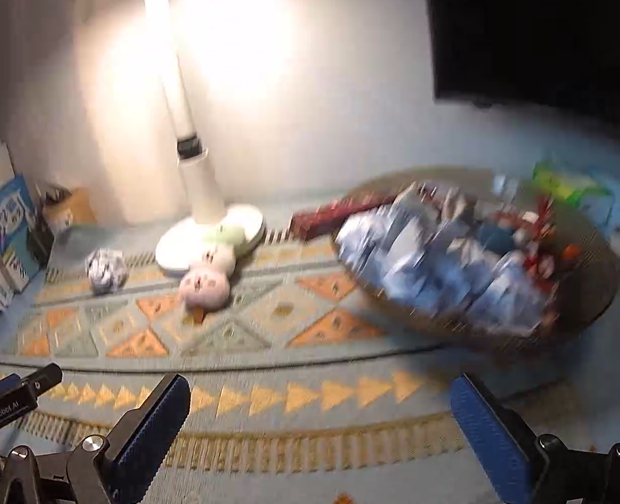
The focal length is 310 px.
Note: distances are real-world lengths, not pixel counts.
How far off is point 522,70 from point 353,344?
14.83 inches

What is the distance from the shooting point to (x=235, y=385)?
0.226 metres

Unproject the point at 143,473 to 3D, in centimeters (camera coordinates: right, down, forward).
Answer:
(-4.8, 6.0, 6.1)

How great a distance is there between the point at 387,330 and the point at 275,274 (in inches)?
5.59

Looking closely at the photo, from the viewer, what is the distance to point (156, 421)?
0.076 m

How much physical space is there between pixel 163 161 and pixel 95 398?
1.235 feet

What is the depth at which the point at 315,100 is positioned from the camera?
41.2cm

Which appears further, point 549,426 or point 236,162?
point 236,162

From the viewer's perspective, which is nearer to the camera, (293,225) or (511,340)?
(511,340)

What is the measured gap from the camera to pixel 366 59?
0.375 metres

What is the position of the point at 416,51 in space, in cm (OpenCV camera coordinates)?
(14.8, -29.4, 36.1)

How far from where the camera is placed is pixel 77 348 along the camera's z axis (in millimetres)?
282

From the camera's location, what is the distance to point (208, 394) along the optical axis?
221 millimetres

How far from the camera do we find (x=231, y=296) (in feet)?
1.046

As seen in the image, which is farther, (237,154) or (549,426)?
(237,154)

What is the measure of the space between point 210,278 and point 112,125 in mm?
359

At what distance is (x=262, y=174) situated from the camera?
0.477 m

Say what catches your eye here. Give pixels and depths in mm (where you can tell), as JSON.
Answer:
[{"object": "round woven basket", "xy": [587, 302]}, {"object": "green tissue box", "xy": [567, 187], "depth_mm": 348}, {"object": "dark screen", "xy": [567, 30]}, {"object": "crumpled paper ball", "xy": [106, 270], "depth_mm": 350}, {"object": "white desk lamp", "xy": [209, 227]}]
